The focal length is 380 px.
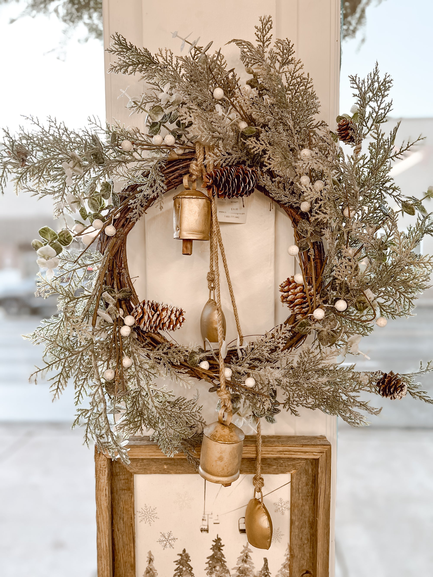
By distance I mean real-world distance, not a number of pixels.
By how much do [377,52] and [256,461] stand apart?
1085mm

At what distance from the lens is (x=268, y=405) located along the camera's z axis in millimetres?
741

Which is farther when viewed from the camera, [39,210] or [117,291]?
[39,210]

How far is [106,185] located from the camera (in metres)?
0.73

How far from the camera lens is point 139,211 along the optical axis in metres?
0.73

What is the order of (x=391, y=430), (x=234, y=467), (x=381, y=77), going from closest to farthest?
(x=234, y=467)
(x=381, y=77)
(x=391, y=430)

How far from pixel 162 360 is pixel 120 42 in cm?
60

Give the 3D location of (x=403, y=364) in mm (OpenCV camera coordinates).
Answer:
(564, 230, 1143)

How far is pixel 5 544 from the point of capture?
1.31 m

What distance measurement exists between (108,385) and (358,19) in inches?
43.5

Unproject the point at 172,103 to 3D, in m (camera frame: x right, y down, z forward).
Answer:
(-0.08, -0.36, 0.73)

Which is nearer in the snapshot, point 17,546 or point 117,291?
point 117,291

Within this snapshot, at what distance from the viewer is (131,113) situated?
0.75m

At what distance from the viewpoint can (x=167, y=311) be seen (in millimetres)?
745

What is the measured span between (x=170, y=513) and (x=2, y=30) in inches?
54.0

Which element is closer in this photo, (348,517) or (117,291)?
(117,291)

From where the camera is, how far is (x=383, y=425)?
1.22 m

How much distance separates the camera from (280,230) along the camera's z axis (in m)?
0.87

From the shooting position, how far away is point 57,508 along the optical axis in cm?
138

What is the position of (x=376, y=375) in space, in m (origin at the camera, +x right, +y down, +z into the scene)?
(0.32, 0.17, 0.75)

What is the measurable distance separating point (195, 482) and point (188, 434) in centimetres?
19

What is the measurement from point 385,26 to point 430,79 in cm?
19

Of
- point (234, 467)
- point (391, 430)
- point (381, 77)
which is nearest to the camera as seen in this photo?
point (234, 467)
